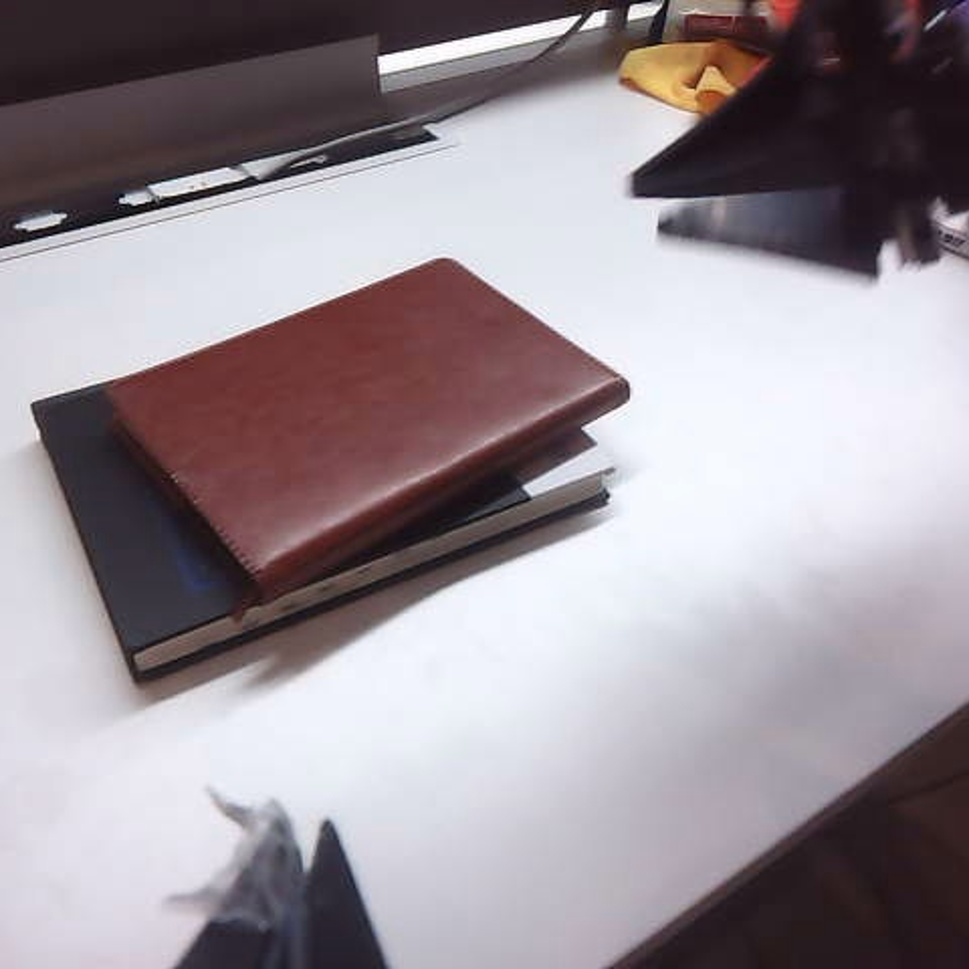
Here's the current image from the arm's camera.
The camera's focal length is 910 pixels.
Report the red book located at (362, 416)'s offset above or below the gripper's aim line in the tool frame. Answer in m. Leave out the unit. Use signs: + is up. -0.102
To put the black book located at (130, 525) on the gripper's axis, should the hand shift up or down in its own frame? down
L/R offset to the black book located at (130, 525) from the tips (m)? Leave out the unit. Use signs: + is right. -0.109
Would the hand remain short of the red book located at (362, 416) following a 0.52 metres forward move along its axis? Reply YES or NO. NO.
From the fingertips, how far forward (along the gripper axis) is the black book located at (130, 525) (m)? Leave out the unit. 0.285
